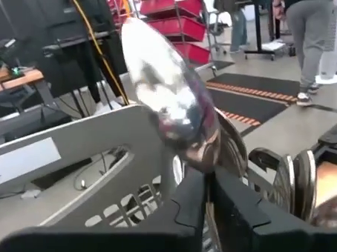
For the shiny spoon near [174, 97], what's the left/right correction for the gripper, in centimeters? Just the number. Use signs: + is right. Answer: -1.5
